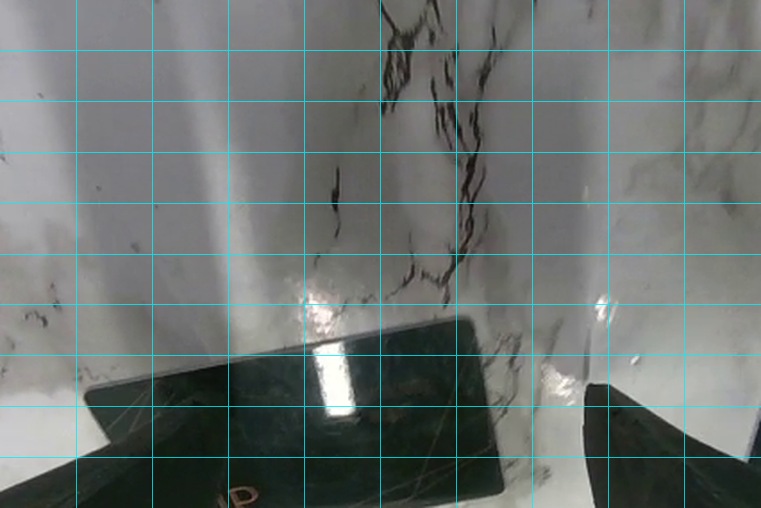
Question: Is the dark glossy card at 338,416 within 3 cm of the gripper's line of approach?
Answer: yes

